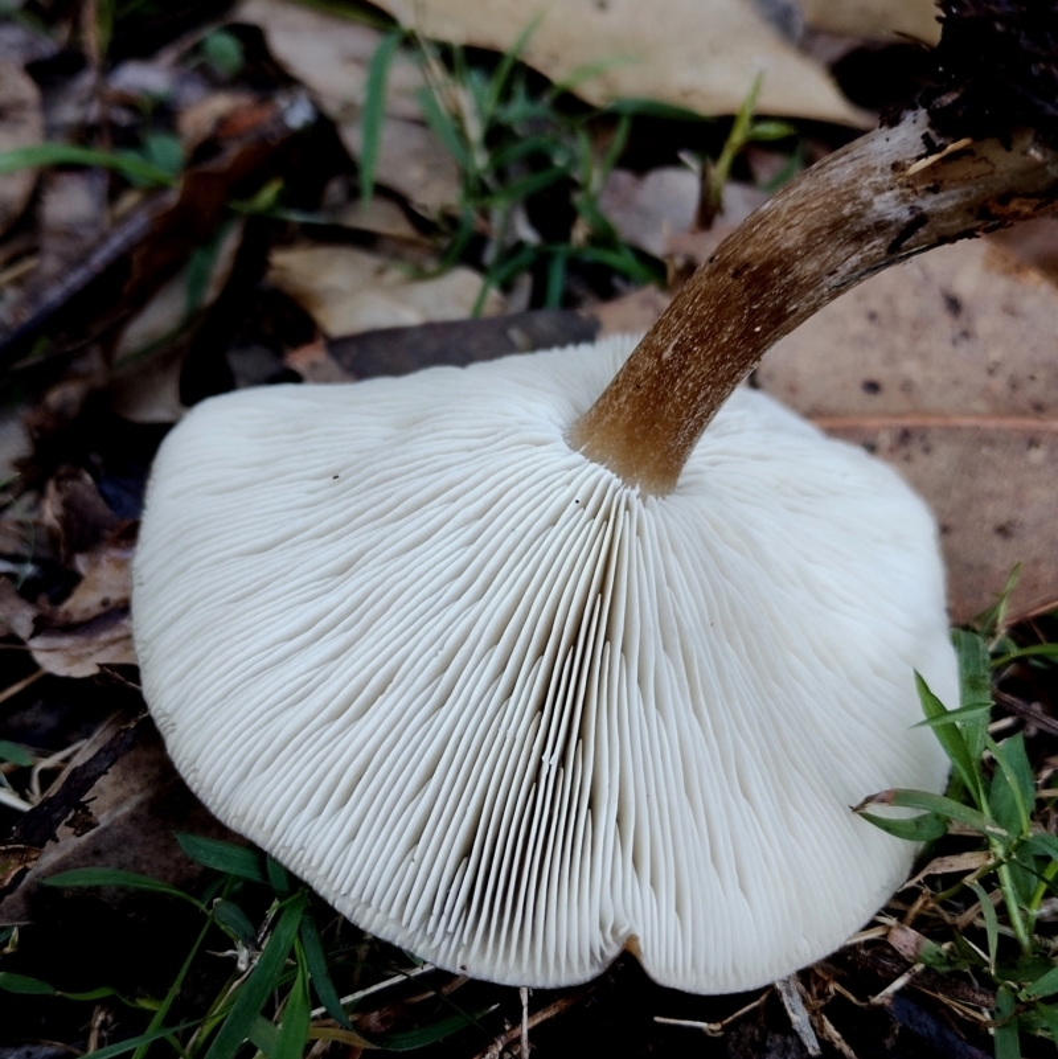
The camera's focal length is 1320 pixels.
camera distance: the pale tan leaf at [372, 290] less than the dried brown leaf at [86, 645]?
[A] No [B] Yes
[A]
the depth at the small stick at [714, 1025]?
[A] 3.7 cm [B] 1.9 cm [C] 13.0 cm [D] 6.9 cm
[C]
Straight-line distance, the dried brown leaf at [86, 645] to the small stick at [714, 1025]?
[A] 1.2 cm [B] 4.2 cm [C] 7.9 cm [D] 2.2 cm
[C]
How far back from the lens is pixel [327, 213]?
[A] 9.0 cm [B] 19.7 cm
[B]
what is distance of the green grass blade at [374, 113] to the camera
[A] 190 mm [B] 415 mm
[A]
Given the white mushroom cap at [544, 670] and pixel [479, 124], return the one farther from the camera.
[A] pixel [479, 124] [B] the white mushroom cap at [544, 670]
[A]
